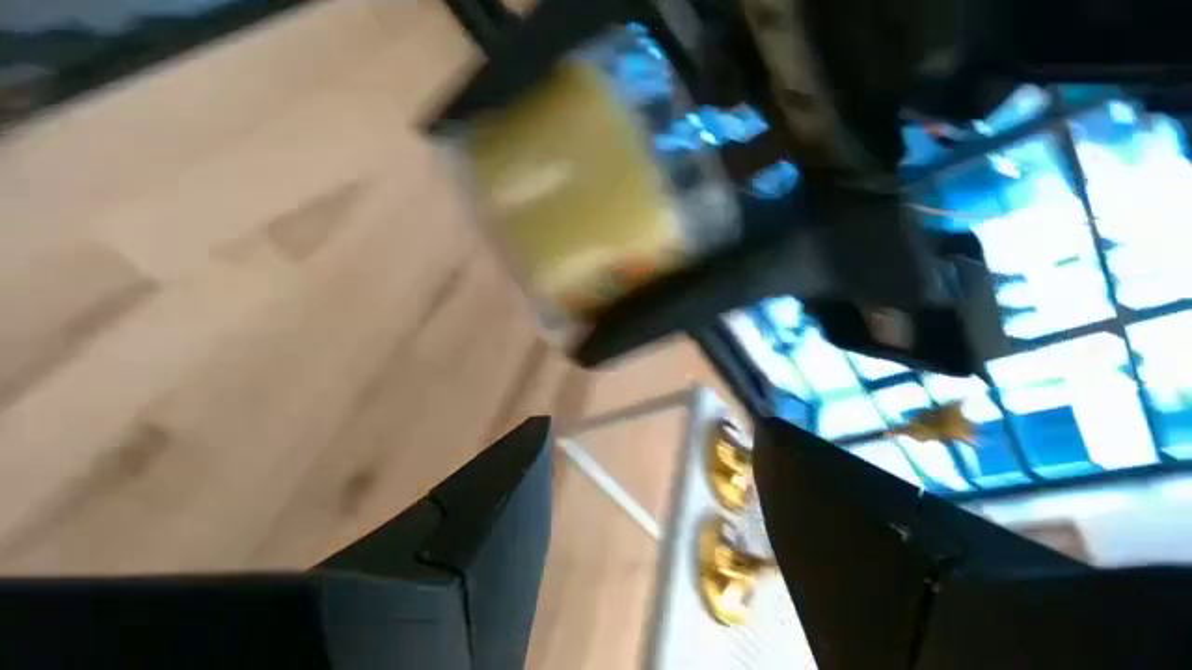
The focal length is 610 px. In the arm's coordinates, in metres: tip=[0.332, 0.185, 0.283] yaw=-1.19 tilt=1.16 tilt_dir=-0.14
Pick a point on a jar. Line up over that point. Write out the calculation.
Jar: at (580, 187)
Going straight down, the gripper lands at: (142, 605)
Offset right in the image: about -0.027 m, ignoring height (the point only appears right of the landing spot because of the viewpoint)
Offset up in the image: about 0.040 m
Image right, in the arm's axes = (cos(yaw), sin(yaw)) = (cos(-1.19), sin(-1.19)) = (0.372, -0.928)
Image up, in the arm's axes = (-sin(yaw), cos(yaw)) = (0.928, 0.372)
Move = offset right * image right + offset up * image up = -0.027 * (0.372, -0.928) + 0.040 * (0.928, 0.372) = (0.027, 0.040) m
Goal = tip + move = (0.332, 0.185) + (0.027, 0.040) = (0.359, 0.225) m
Distance to move = sqrt(0.027^2 + 0.040^2) = 0.048 m
Lined up before the move (within 0.02 m)? 0.048 >= 0.02, so no
